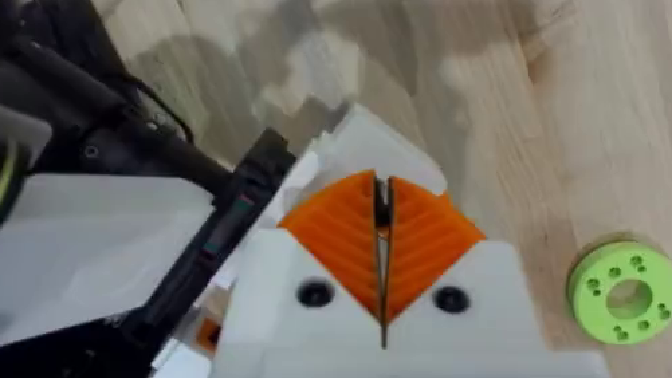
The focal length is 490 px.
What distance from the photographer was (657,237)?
1.288 feet

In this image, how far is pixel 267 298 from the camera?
133mm

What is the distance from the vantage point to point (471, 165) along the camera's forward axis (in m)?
0.385

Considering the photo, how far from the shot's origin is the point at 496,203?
393mm

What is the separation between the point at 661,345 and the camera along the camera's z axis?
16.61 inches

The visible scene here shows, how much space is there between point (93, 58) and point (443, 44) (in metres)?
0.259

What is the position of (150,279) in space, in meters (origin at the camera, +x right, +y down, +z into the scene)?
(-0.073, 0.036, 0.201)

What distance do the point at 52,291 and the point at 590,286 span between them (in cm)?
37.9

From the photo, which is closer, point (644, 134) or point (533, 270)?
point (644, 134)

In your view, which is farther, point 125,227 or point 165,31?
point 165,31

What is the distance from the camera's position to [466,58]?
0.360 m

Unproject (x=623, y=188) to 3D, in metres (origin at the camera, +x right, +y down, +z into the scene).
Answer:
(0.233, 0.000, 0.382)

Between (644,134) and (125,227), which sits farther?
(644,134)

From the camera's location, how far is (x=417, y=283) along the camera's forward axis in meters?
0.134

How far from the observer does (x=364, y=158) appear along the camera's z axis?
201mm

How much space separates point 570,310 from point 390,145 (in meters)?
0.306

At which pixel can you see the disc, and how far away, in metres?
(625, 292), 0.407 metres

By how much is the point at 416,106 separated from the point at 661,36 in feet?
0.626
